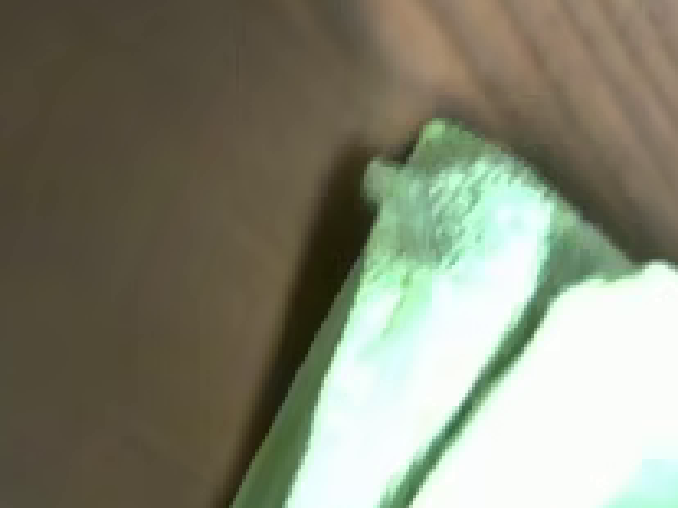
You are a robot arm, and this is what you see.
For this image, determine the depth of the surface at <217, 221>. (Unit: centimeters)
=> 19
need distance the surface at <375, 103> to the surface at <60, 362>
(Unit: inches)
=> 3
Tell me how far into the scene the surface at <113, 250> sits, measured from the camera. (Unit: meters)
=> 0.18
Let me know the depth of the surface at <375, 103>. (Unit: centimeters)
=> 21
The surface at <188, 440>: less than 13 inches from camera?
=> Yes.
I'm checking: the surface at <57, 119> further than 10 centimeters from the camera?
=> Yes.
